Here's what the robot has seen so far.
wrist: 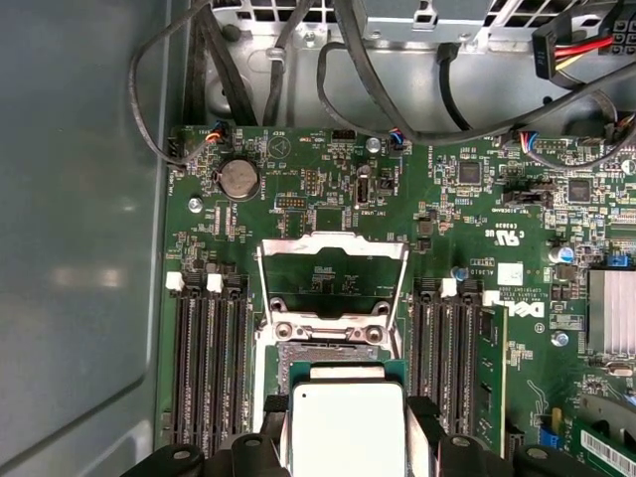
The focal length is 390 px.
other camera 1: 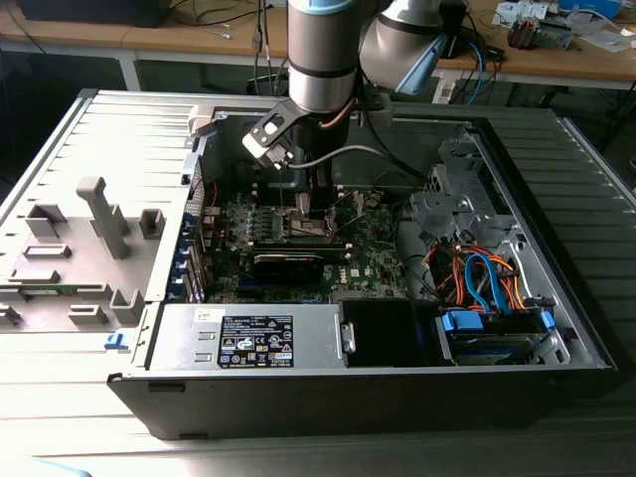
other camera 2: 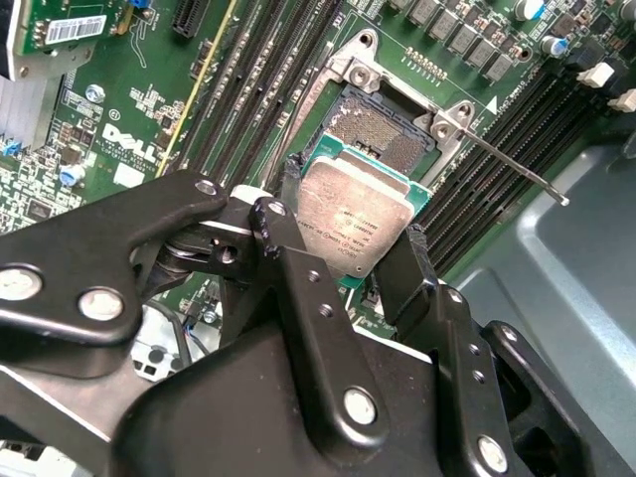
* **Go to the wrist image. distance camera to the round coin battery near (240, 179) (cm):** 20.6
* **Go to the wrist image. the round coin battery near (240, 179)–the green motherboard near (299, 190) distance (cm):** 3.2
